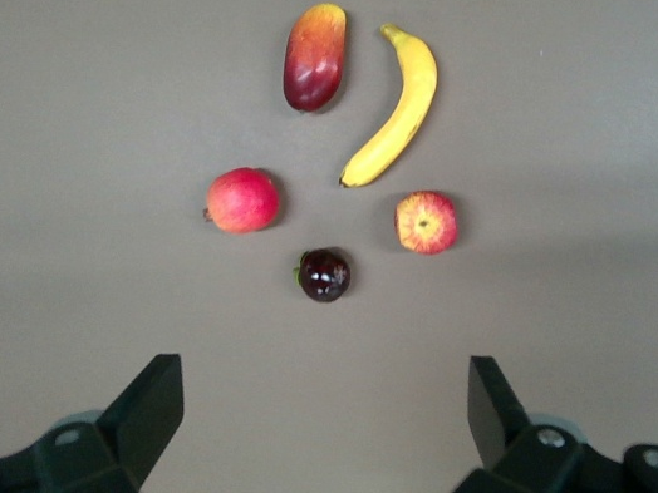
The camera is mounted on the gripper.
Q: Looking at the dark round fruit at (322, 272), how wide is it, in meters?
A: That'd be about 0.062 meters.
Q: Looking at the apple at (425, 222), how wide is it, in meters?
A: That'd be about 0.065 meters.
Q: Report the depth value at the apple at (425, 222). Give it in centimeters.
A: Close to 51.3 centimeters.
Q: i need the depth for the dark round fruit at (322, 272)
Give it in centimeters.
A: 54.2 centimeters.
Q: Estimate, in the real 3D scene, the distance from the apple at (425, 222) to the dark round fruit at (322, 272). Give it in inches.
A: It comes to 5.0 inches.
